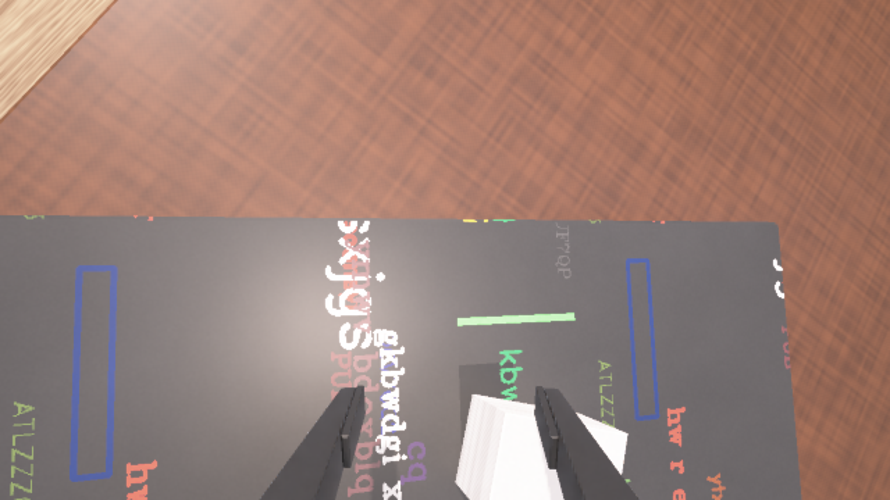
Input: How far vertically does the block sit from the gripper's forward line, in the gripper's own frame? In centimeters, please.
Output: 1.2 centimeters down
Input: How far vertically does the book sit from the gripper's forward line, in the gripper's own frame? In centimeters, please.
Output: 1.0 centimeters up
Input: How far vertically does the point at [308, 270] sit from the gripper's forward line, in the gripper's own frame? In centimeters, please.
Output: 2.3 centimeters up
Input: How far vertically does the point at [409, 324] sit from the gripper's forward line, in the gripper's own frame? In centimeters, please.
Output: 0.8 centimeters up
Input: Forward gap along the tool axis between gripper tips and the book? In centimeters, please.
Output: 2.5 centimeters
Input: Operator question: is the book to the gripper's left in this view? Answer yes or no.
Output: Yes
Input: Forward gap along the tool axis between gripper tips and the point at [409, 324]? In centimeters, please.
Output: 2.4 centimeters
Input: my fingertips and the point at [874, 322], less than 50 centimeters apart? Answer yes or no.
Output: Yes
